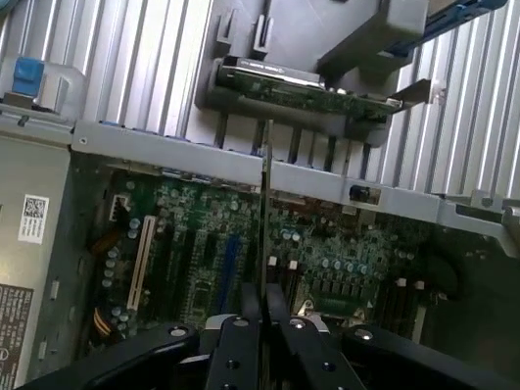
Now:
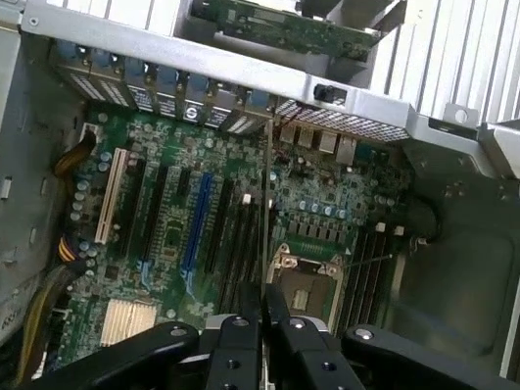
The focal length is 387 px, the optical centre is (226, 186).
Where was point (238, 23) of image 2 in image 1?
[262, 91]
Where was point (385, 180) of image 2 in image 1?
[404, 235]
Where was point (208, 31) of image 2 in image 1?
[231, 96]
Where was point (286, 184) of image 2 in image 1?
[309, 243]
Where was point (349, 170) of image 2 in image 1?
[370, 227]
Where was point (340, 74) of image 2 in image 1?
[357, 131]
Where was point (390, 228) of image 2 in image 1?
[410, 283]
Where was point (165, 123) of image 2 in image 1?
[190, 188]
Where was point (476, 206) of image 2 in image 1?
[498, 273]
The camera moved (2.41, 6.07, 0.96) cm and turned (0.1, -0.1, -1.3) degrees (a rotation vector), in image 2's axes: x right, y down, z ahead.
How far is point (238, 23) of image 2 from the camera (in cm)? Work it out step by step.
Match in image 1: (262, 91)
Lens distortion: small
With the camera's turn undone = (262, 91) rotated by (-0.1, 0.1, 1.3) degrees = (265, 93)
Parallax in y = 93 - 23 = 70 px
Pixels from centre = 93 - 186 = -93 px
Depth = (focal length * move down - pixels from centre * move ahead) / parallax = (387 * 6.07 - (-93) * 0.96) / 70 = (2349.09 - (-89.28)) / 70 = 2438.37 / 70 = 34.8 cm
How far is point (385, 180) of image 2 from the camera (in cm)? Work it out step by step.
Match in image 1: (404, 235)
Lens distortion: small
With the camera's turn undone = (404, 235) rotated by (-0.1, 0.1, 1.3) degrees = (404, 240)
Parallax in y = 240 - 180 = 60 px
Pixels from centre = 240 - 186 = 54 px
Depth = (focal length * move down - pixels from centre * move ahead) / parallax = (387 * 6.07 - 54 * 0.96) / 60 = (2349.09 - 51.84) / 60 = 2297.25 / 60 = 38.3 cm
